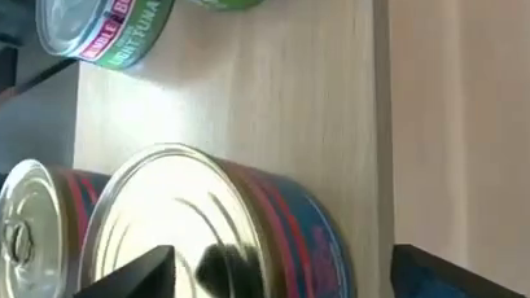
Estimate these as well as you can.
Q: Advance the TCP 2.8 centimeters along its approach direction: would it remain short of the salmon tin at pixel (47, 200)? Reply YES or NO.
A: YES
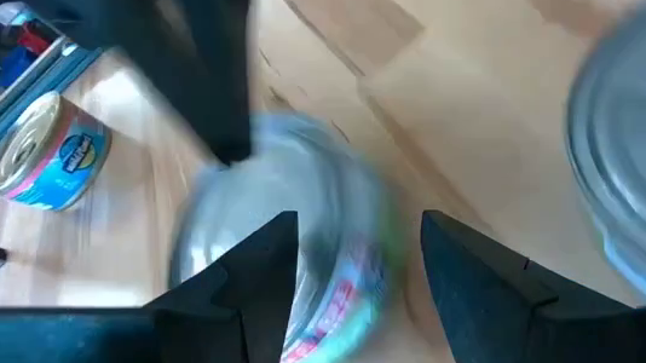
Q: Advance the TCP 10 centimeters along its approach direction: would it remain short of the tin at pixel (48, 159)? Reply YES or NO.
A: YES
